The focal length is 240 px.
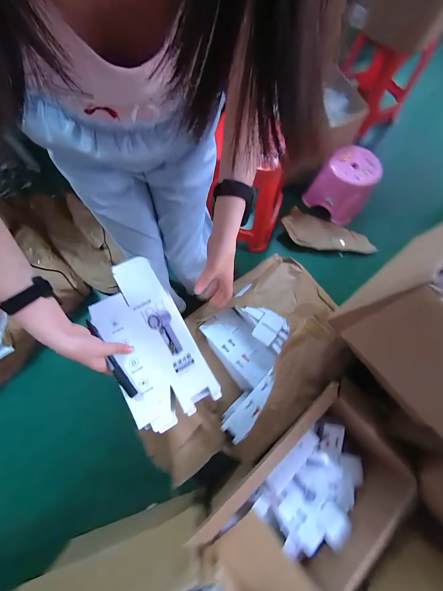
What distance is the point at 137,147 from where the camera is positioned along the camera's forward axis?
397 millimetres

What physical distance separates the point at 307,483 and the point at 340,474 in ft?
0.401

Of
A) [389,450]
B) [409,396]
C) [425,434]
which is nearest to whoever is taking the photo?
[409,396]

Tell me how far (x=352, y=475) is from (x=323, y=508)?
0.473 feet

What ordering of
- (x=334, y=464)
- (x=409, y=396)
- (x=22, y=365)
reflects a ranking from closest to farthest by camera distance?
1. (x=409, y=396)
2. (x=334, y=464)
3. (x=22, y=365)

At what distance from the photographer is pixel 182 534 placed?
59.1 cm

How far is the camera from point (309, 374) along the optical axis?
0.772 metres

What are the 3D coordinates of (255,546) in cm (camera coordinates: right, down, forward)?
(8.6, 64.3, 60.4)

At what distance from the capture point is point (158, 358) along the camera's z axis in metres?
0.409

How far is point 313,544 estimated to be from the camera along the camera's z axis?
2.186 ft

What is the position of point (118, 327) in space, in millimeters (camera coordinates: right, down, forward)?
(-184, 58, 422)

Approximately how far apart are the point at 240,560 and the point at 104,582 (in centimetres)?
32.4

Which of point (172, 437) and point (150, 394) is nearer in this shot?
point (150, 394)

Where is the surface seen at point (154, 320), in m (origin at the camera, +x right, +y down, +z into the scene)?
(-0.124, 0.047, 0.434)

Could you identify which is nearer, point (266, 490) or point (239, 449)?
point (266, 490)

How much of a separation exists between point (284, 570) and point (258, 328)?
58.3 cm

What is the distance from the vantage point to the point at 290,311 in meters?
0.810

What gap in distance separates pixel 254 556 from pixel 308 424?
350 mm

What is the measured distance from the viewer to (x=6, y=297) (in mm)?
311

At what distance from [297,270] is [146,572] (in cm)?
90.6

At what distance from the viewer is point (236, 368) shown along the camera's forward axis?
2.622 ft

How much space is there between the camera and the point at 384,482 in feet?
2.280

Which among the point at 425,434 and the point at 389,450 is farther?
the point at 389,450
